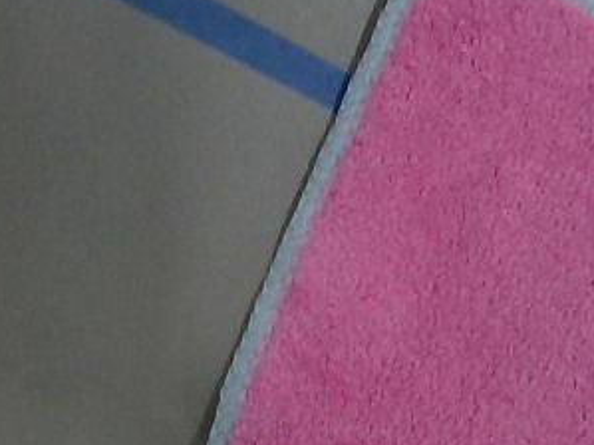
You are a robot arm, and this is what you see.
How much distance separates the camera from the surface at x=20, y=426? [mm] 199 mm
What's the depth of the surface at x=114, y=376 in this frame? [mm] 206 mm
From this vantage point, how far off is the surface at x=501, y=40? [mm] 240 mm
Please compute the straight-line distance between the surface at x=114, y=376 and the surface at x=541, y=404. [mm] 112 mm
Camera-wise, the surface at x=96, y=4 or the surface at x=541, y=404, which is closer? the surface at x=96, y=4
How far away does the surface at x=50, y=314 sit from the point where this was shot? [mm] 202 mm
How far apart are the surface at x=20, y=426 and the surface at x=96, y=4 in real space, point to point? [mm] 93 mm
